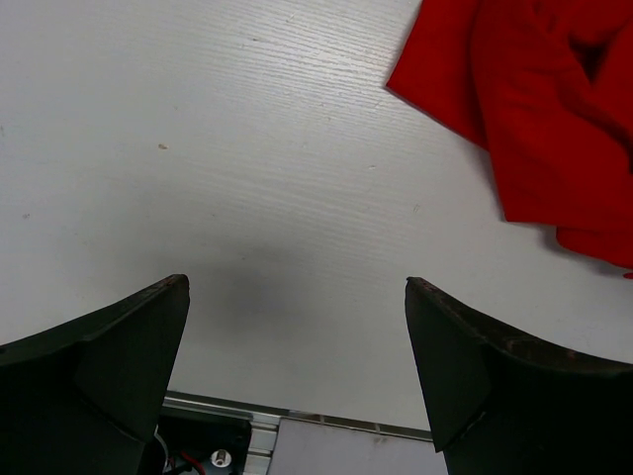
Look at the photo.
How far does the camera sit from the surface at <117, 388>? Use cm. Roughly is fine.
10
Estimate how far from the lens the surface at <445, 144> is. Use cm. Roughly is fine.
30
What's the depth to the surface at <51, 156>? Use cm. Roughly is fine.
29
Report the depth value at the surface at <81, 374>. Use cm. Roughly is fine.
8
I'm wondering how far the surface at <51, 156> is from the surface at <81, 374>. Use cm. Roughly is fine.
27
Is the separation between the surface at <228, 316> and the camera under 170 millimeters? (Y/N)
N
